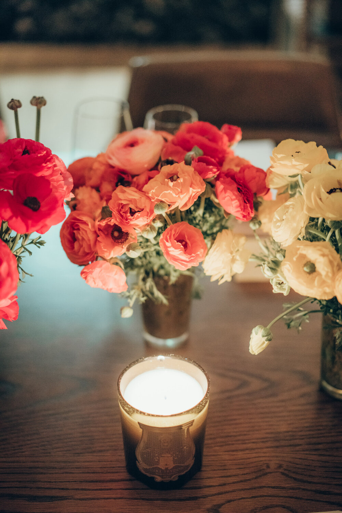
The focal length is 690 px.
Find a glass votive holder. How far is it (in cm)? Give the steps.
Location: (163, 419)
Edge pixels: (163, 355), (163, 489)
Apparent size = 489 - 355 = 134 px
Physical size ≈ 13.3 cm
Distance from the camera = focal length * physical size / apparent size = 690 * 13.3 / 134 = 68.5 cm
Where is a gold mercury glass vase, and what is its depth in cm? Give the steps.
Location: (169, 314)
Edge pixels: (159, 347), (180, 274)
Apparent size = sqrt((180 - 159)^2 + (347 - 274)^2) = 76 px
Physical size ≈ 9.6 cm
Distance from the camera = focal length * physical size / apparent size = 690 * 9.6 / 76 = 87.2 cm
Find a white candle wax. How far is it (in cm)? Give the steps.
Location: (164, 392)
Edge pixels: (123, 394), (205, 390)
Apparent size = sqrt((205 - 123)^2 + (394 - 390)^2) = 82 px
Physical size ≈ 8.5 cm
Distance from the camera = focal length * physical size / apparent size = 690 * 8.5 / 82 = 71.5 cm
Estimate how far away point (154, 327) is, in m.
0.876
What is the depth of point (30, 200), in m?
0.622
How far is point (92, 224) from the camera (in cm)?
71.8
